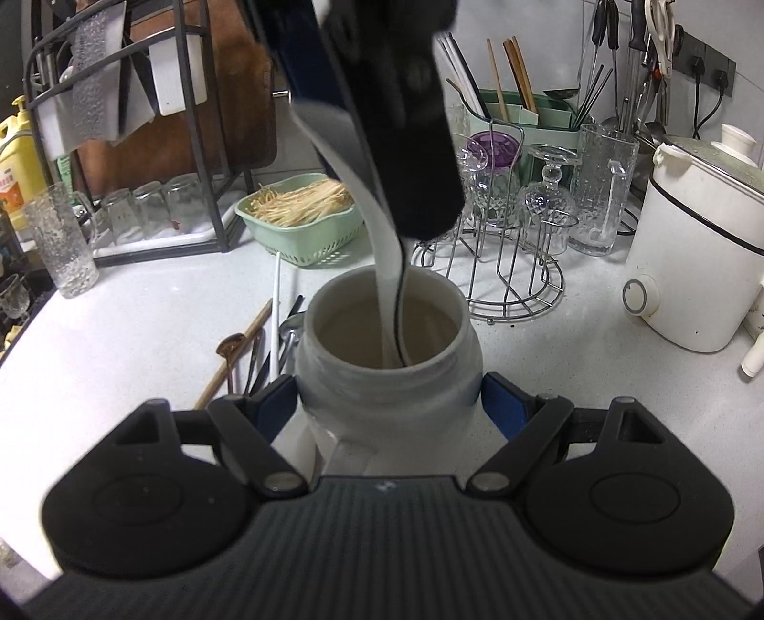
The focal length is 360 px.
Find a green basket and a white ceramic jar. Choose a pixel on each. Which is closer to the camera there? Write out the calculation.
Green basket: pixel (306, 244), depth ≈ 35.7 cm
White ceramic jar: pixel (396, 420), depth ≈ 11.4 cm
Comparison: 11.4 < 35.7
Answer: white ceramic jar
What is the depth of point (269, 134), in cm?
42.5
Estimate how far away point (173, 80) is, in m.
0.292
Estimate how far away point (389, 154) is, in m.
0.061
